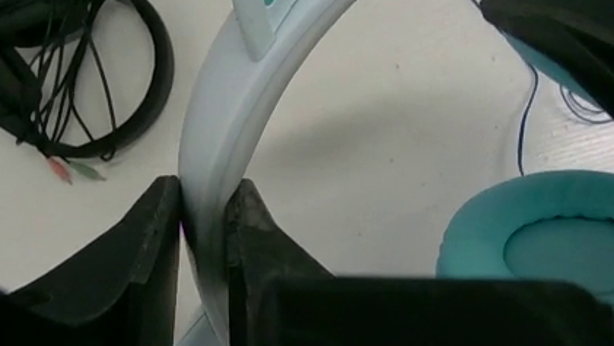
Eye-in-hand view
If the robot was trying to centre the headphones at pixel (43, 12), did its aim overshoot to the right?
Answer: yes
If you stood where the camera is, facing the same way, which way, right or left, would you turn your head to look straight at the headphones?
Answer: left
